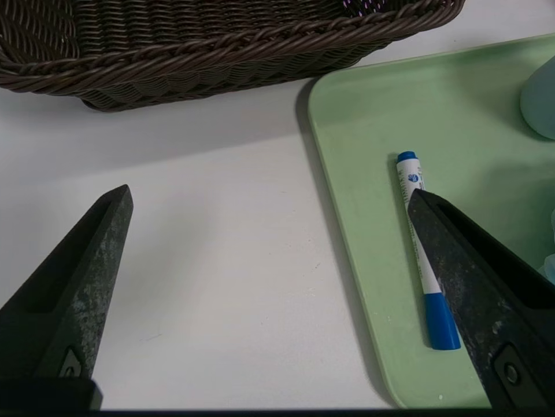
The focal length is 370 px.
The estimated depth of the spot at <36, 220> from the camera is 0.262 m.
The spot at <310, 259> appears at a camera distance of 0.281 m.
The Euclidean distance from the spot at <295, 319> to the spot at <36, 220> measures 0.206 m.
Of the spot at <295, 319> and the spot at <475, 45>, nearest the camera position is the spot at <295, 319>.
The distance of the spot at <551, 87> from the spot at <244, 243> is about 0.257 m.
The estimated depth of the spot at <551, 87> from the camera is 0.299 m.
Seen from the camera, the spot at <17, 24> lies at a depth of 0.217 m.
Going straight from the spot at <17, 24> to the spot at <310, 259> covers 0.250 m.
